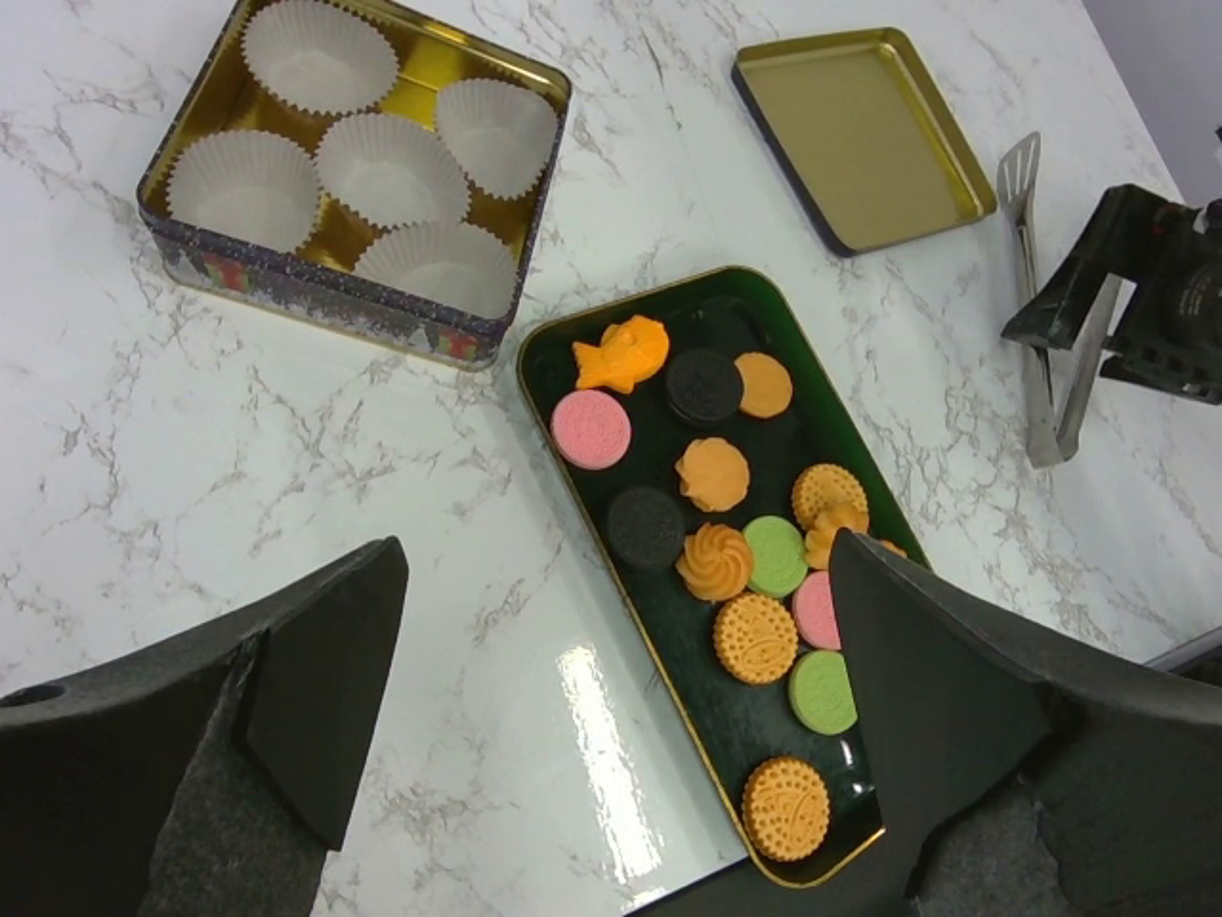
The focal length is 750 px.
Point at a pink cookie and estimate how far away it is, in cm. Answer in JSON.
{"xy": [592, 428], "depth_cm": 40.5}
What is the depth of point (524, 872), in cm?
34.0
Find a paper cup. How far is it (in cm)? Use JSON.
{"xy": [499, 128], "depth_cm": 42.5}
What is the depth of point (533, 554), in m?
0.385
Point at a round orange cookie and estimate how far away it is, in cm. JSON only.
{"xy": [787, 807], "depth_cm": 37.4}
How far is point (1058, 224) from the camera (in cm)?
61.7
